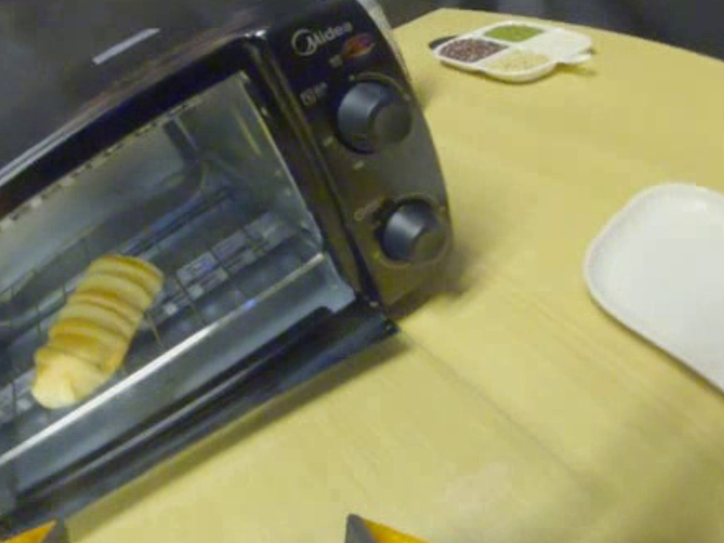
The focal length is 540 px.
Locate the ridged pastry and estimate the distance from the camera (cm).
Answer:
[94,333], 22.9 cm

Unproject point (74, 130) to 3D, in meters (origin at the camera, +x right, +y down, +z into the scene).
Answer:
(-0.105, -0.065, 0.179)

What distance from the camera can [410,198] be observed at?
268 millimetres

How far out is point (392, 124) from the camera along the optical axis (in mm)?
221

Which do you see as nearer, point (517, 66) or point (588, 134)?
point (588, 134)

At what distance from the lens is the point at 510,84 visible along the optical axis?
527 mm

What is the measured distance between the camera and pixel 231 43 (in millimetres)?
195

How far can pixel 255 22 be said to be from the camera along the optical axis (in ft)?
0.673

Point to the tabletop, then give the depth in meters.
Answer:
[542,438], 0.242 meters

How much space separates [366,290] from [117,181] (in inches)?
10.74

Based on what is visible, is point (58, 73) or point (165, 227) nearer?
point (165, 227)

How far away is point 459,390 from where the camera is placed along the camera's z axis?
272 millimetres

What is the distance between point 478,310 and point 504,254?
0.055 meters

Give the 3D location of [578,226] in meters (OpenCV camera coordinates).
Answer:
(0.149, -0.037, 0.345)

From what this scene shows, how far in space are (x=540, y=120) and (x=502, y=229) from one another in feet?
0.562

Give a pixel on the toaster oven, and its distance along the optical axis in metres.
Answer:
(129,273), 0.264 metres

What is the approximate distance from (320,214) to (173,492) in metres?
0.185

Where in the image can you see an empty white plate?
(703,290)

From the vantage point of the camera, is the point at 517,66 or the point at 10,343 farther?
the point at 517,66

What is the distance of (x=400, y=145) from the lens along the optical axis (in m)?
0.248

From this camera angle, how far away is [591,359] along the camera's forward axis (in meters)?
0.267
